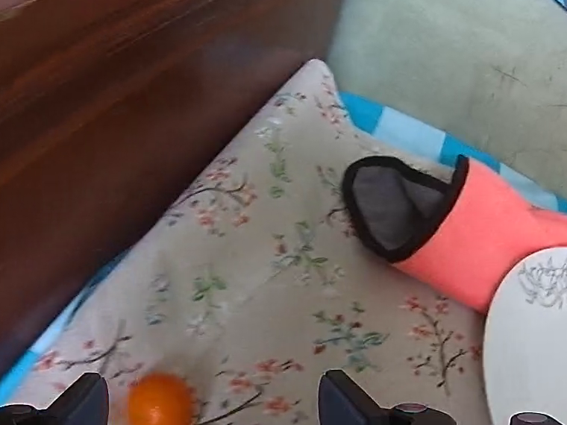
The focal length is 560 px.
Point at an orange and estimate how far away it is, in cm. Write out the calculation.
Pixel: (159, 399)
Opposite edges: (126, 408), (193, 408)
Size in the image = 193 - 126 = 67 px
Physical size ≈ 2.7 cm
Distance from the camera = focal length × physical size / size in the image = 560 × 2.7 / 67 = 22.6 cm
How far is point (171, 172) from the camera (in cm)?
26.6
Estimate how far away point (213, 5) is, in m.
0.215
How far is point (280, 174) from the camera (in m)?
0.316
